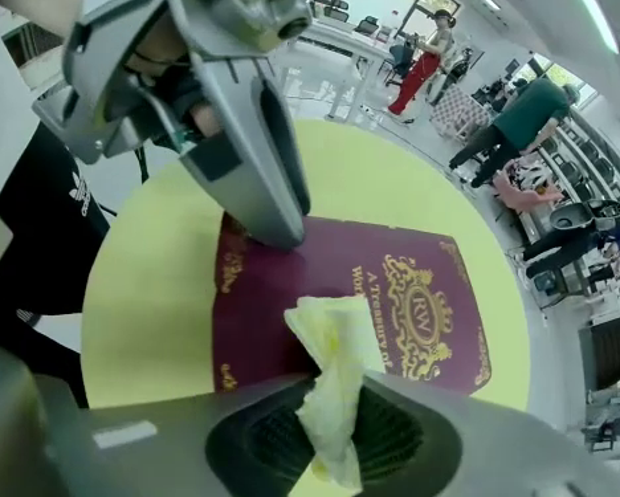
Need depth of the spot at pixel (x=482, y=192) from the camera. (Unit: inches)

roughly 80.2 in

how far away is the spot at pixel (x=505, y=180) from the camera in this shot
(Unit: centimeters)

roughly 169.1 cm

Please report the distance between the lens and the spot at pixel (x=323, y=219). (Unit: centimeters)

roughly 14.9 cm

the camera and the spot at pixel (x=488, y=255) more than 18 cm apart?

yes

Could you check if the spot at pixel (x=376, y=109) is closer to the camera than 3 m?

yes

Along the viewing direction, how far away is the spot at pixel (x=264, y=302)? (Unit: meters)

roughly 0.116 m

